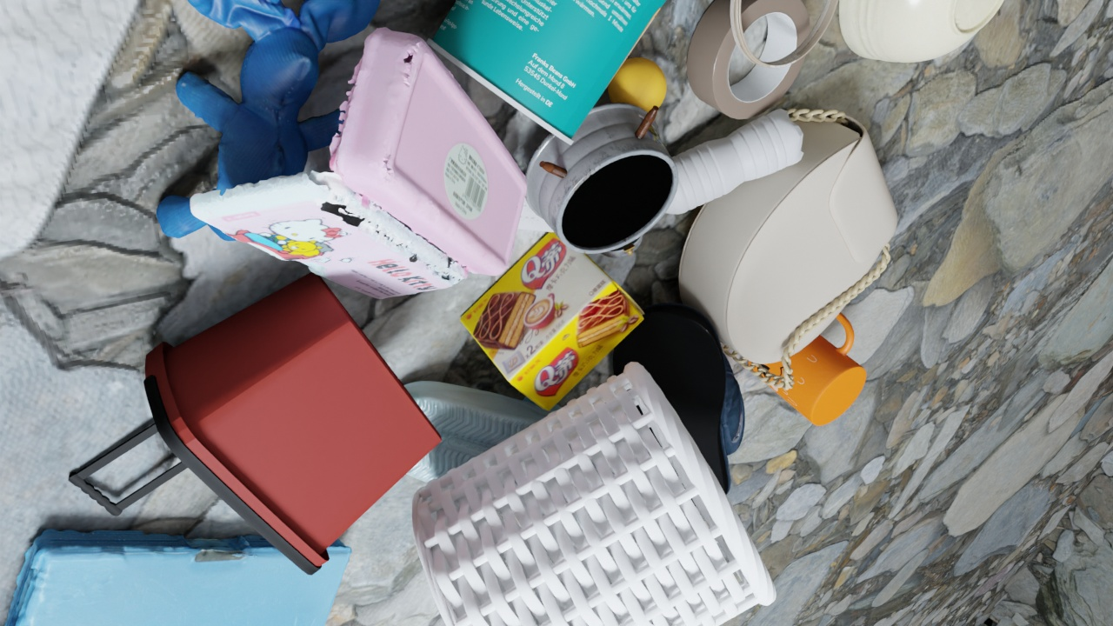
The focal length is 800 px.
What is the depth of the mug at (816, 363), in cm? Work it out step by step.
Edge pixels: (778, 395), (851, 323)
True size ≈ 10.9 cm
Size in pixels = sqrt((851 - 778)^2 + (395 - 323)^2) = 103 px
Depth = focal length * true size / size in pixels = 800 * 10.9 / 103 = 84.7 cm
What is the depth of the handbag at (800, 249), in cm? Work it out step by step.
Edge pixels: (869, 135), (715, 329)
True size ≈ 22.1 cm
Size in pixels = sqrt((869 - 715)^2 + (329 - 135)^2) = 248 px
Depth = focal length * true size / size in pixels = 800 * 22.1 / 248 = 71.3 cm
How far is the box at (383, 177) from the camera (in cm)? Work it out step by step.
Edge pixels: (216, 228), (424, 40)
True size ≈ 15.5 cm
Size in pixels = sqrt((424 - 216)^2 + (228 - 40)^2) = 280 px
Depth = focal length * true size / size in pixels = 800 * 15.5 / 280 = 44.3 cm
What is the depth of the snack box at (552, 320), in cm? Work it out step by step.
Edge pixels: (498, 369), (601, 268)
True size ≈ 10.9 cm
Size in pixels = sqrt((601 - 498)^2 + (369 - 268)^2) = 144 px
Depth = focal length * true size / size in pixels = 800 * 10.9 / 144 = 60.6 cm
